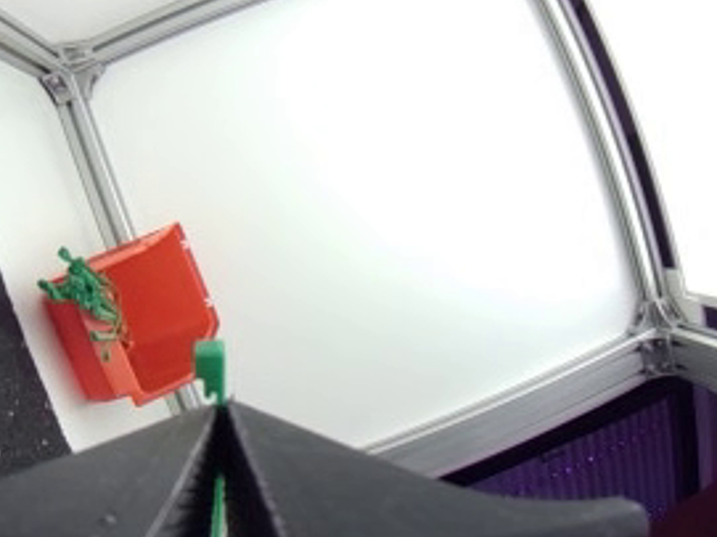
Q1. How far apart, point to point, are the red box seen at x=154, y=300 and pixel x=183, y=464 in cm? Number only.
A1. 70.4

Q2. Not the pixel distance, the real one: how far is pixel x=493, y=445 from pixel x=165, y=17 in cm? Number only.
A2. 80.1

Q3. How much distance separates the camera from the red box seen at x=154, y=300 in cm? Number only.
A3. 73.0

Q4. So how far away from us is pixel x=165, y=17 in this picture in cm? Number only.
A4. 78.1

